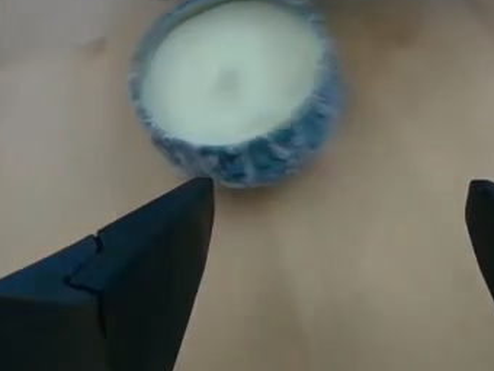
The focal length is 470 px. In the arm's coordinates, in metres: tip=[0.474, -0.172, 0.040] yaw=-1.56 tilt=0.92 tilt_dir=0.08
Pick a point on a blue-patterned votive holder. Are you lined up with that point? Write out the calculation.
Blue-patterned votive holder: pixel (256, 162)
Where the gripper would land if it went straight down: (341, 247)
Gap right in the picture ≈ -0.022 m
Gap up in the picture ≈ 0.016 m
Picture right, in the arm's axes = (cos(yaw), sin(yaw)) = (cos(-1.56), sin(-1.56)) = (0.011, -1.000)
Picture up, in the arm's axes = (-sin(yaw), cos(yaw)) = (1.000, 0.011)
Move = gap right * picture right + gap up * picture up = -0.022 * (0.011, -1.000) + 0.016 * (1.000, 0.011) = (0.016, 0.022) m
Goal = tip + move = (0.474, -0.172) + (0.016, 0.022) = (0.490, -0.150) m
Length of the move = sqrt(0.016^2 + 0.022^2) = 0.027 m
Lined up (within 0.02 m)? 0.027 >= 0.02, so no
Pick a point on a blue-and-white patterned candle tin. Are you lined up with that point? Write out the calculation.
Blue-and-white patterned candle tin: pixel (234, 69)
Where the gripper would land if it went straight down: (341, 247)
Gap right in the picture ≈ -0.029 m
Gap up in the picture ≈ 0.044 m
Picture right, in the arm's axes = (cos(yaw), sin(yaw)) = (cos(-1.56), sin(-1.56)) = (0.011, -1.000)
Picture up, in the arm's axes = (-sin(yaw), cos(yaw)) = (1.000, 0.011)
Move = gap right * picture right + gap up * picture up = -0.029 * (0.011, -1.000) + 0.044 * (1.000, 0.011) = (0.044, 0.029) m
Goal = tip + move = (0.474, -0.172) + (0.044, 0.029) = (0.518, -0.143) m
Length of the move = sqrt(0.044^2 + 0.029^2) = 0.053 m
Lined up (within 0.02 m)? 0.053 >= 0.02, so no
